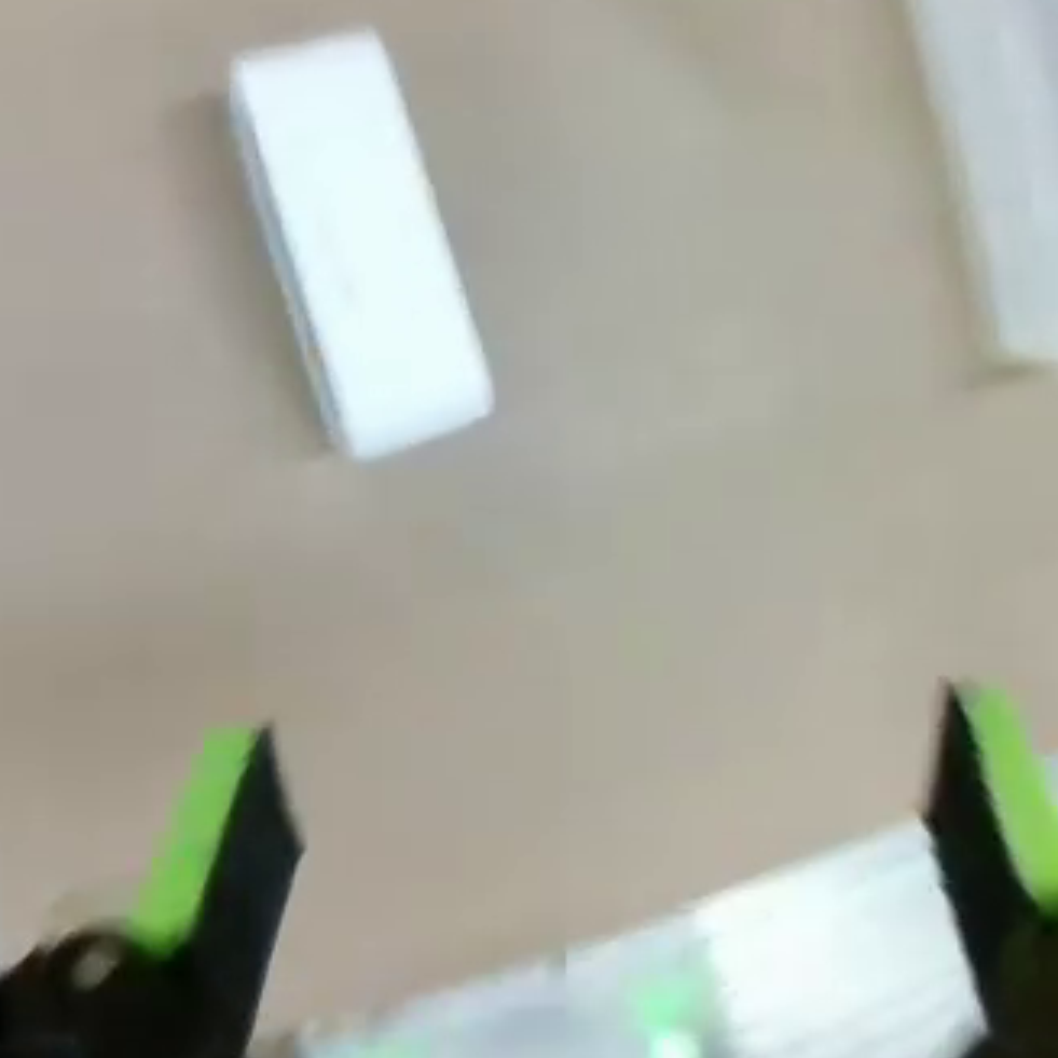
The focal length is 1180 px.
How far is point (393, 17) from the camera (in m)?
0.44
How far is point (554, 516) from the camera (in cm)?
45.7
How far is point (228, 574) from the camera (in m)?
0.43
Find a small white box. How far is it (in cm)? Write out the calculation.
Position in the image: (331, 156)
Edges: (295, 45), (420, 440)
Size in pixels = sqrt((420 - 295)^2 + (440 - 45)^2) = 414 px
Actual size ≈ 13.4 cm
Distance from the camera = focal length * actual size / size in pixels = 1180 * 13.4 / 414 = 38.2 cm
